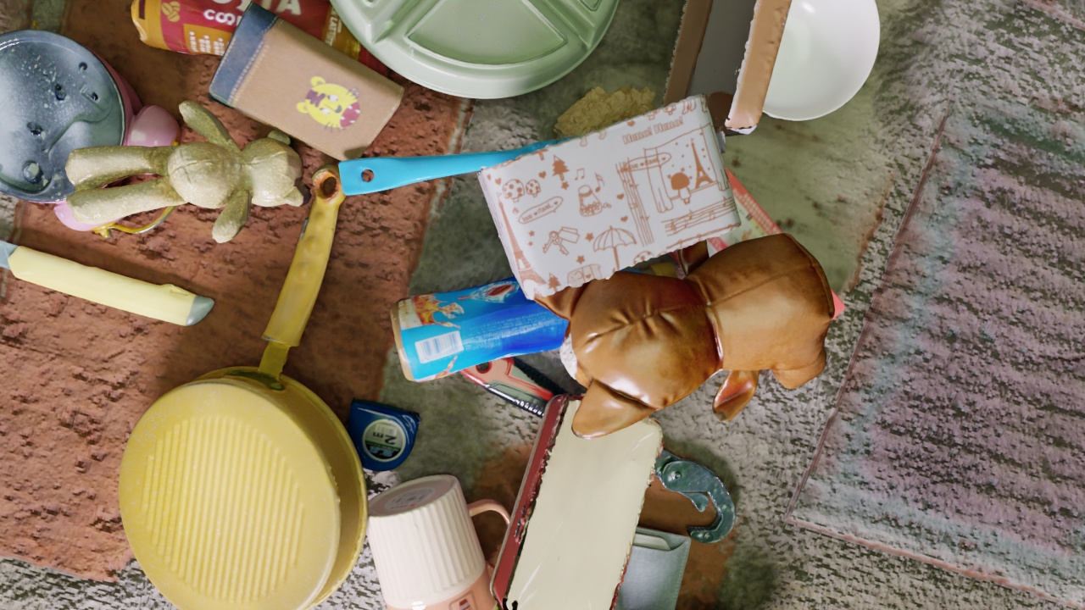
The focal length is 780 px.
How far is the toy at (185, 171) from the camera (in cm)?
54.8
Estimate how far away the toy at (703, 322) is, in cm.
54.5
